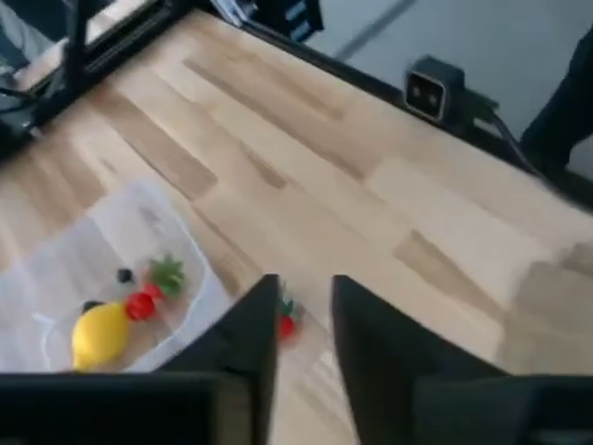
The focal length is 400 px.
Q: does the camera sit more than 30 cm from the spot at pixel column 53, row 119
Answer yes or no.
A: yes
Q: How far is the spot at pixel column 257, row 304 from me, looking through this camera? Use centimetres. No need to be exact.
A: That's 8 cm.
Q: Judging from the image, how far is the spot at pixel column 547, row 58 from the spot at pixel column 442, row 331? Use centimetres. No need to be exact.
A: They're about 142 cm apart.
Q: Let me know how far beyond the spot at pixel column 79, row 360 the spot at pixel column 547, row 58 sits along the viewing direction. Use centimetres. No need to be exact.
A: 103 cm.
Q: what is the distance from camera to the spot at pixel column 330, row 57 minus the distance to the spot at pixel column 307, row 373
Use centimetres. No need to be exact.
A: By about 17 cm.
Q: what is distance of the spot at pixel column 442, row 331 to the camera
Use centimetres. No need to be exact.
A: Around 30 cm.
